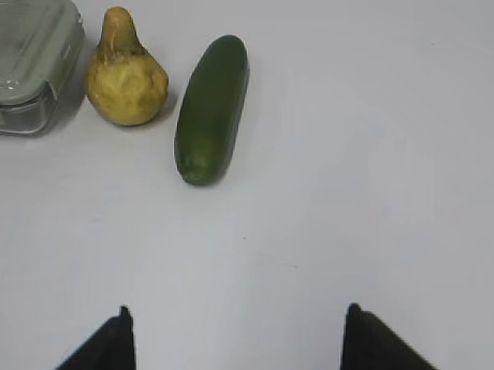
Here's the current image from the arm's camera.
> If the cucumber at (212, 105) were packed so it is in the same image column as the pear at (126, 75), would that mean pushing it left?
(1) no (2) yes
2
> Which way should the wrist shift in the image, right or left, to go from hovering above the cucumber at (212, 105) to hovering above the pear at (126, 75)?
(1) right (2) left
2
